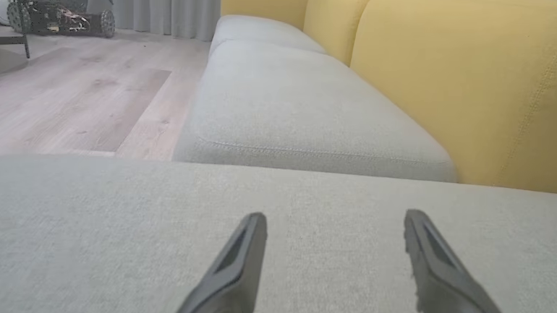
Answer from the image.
In terms of distance to the camera, which is greater: the yellow backrest at pixel x=492, y=83 or the point at x=9, y=269?
Answer: yellow backrest at pixel x=492, y=83
Need depth of the point at x=66, y=201 from the camera. Measure in centimetres. Just the number.
Answer: 35.5
Give an estimate of the distance between the yellow backrest at pixel x=492, y=83 and the point at x=542, y=273. Measure in centimetres. Just the number.
Answer: 50.2
What distance separates the point at x=540, y=33 from the camera (centimetres)? Just the number.
Answer: 59.7
Checking: how far is the point at x=79, y=115 from my camera right now (centimetres)? Just the number.
Answer: 153.4
How far from the camera would you say the point at x=542, y=273 is (centimetres)? Just the number.
Answer: 29.8
